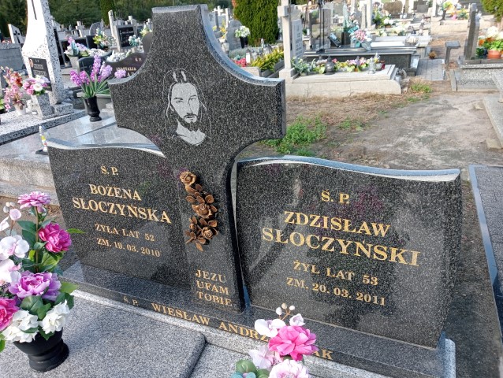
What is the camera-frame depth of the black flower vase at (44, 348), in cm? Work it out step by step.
Opposite edges: (15, 346), (62, 331)
True span parallel to the image plane ≈ 18.0 cm
Span in pixels = √((62 - 15)² + (346 - 331)²) = 49 px
Focal length ≈ 410 px
Depth = focal length × true span / span in pixels = 410 × 18.0 / 49 = 150.6 cm
